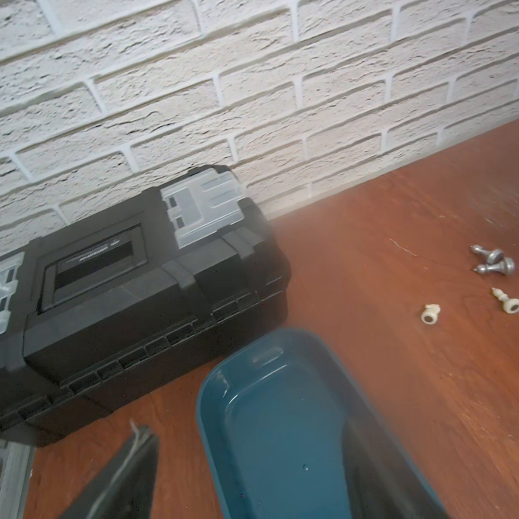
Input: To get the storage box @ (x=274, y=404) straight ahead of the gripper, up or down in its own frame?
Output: down
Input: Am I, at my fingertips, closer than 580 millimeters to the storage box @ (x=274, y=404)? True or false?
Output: true
